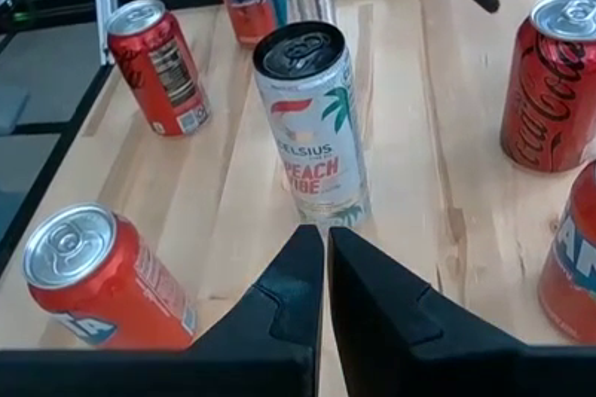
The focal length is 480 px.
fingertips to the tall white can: 7.1 in.
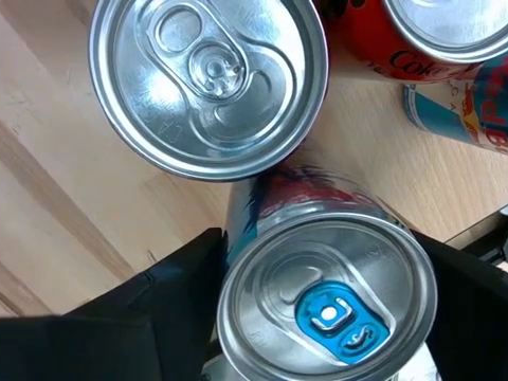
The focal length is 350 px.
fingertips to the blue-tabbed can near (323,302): 1.3 in.
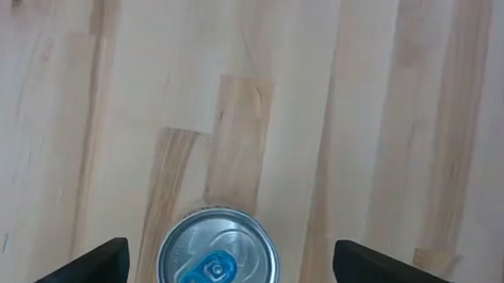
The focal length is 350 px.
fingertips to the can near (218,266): 1.4 in.
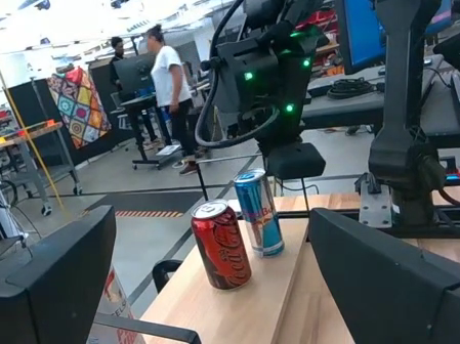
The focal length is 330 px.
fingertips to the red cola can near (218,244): 14.2 in.
